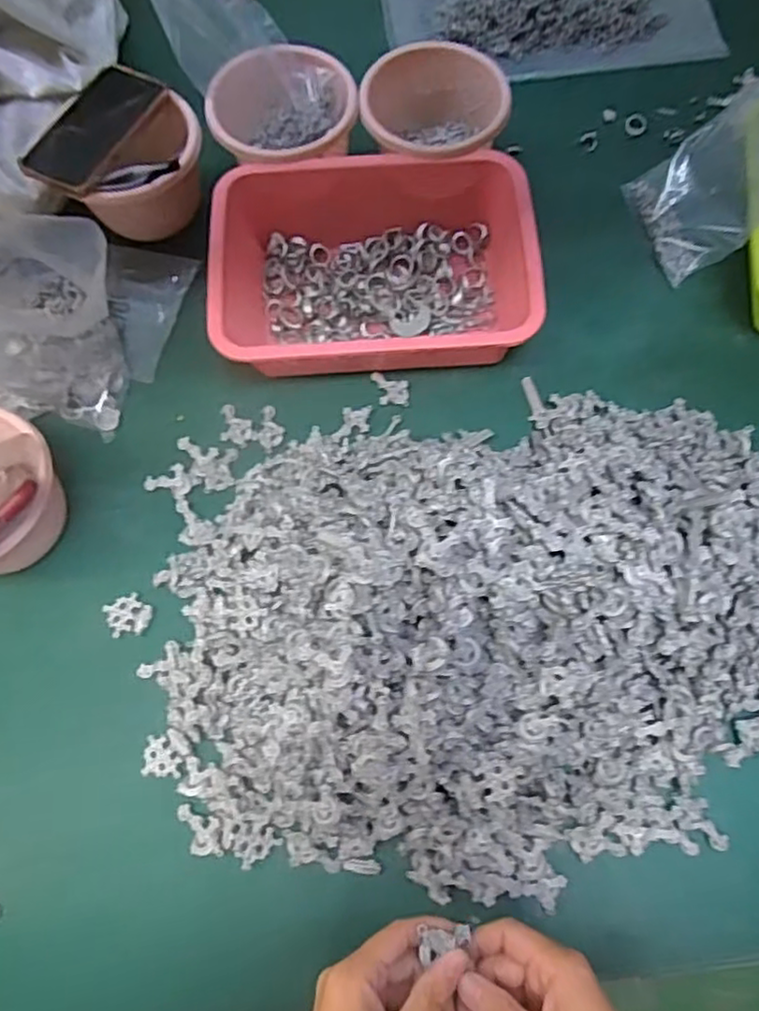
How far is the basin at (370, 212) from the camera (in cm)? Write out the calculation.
Endpoints: (207, 273), (541, 254)
Physical span ~ 33.1 cm
Apparent span = sqrt((541 - 207)**2 + (273 - 254)**2) = 335 px
Focal length ~ 650 px
Distance from the camera = focal length * physical span / apparent span = 650 * 33.1 / 335 = 64.2 cm
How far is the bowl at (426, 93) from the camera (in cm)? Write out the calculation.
Endpoints: (359, 100), (511, 100)
Physical span ~ 16.5 cm
Apparent span = 511 - 359 = 152 px
Distance from the camera = focal length * physical span / apparent span = 650 * 16.5 / 152 = 70.6 cm
